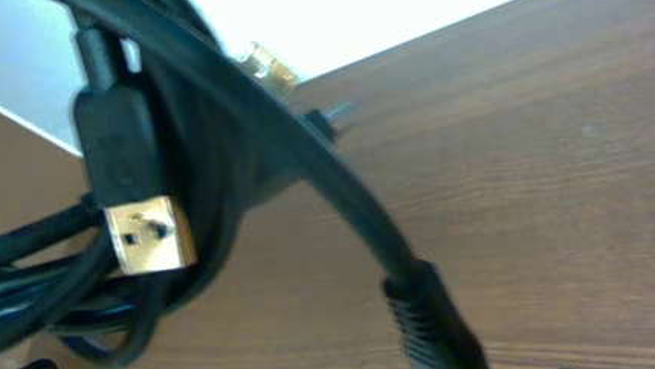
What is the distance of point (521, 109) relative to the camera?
1.623ft

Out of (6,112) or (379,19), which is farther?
(6,112)

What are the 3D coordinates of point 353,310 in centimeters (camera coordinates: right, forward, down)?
(2.6, 49.4, 12.7)

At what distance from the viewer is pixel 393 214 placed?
523 mm

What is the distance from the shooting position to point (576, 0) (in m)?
0.520

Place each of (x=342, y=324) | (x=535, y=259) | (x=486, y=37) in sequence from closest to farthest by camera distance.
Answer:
(x=535, y=259), (x=342, y=324), (x=486, y=37)

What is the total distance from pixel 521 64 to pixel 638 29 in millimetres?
102

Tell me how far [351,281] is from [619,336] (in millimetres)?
242

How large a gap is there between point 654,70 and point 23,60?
828 mm

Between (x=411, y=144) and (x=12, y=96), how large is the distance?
2.352ft

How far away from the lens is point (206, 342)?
0.592 metres

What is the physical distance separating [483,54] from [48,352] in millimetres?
813

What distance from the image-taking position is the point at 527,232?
1.411 ft

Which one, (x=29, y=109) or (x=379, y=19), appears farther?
(x=29, y=109)

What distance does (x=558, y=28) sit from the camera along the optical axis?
20.32 inches

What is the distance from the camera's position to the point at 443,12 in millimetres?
601

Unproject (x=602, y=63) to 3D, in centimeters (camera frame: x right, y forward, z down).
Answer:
(25.1, 46.8, -11.0)

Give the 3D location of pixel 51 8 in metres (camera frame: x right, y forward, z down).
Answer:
(-0.375, 0.670, -0.239)

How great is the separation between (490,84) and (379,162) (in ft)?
0.468

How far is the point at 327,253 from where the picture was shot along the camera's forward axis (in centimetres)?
54.9

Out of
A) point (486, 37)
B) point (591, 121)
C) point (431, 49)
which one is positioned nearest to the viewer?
point (591, 121)

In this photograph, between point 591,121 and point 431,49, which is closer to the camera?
point 591,121

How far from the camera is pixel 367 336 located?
47.0 centimetres
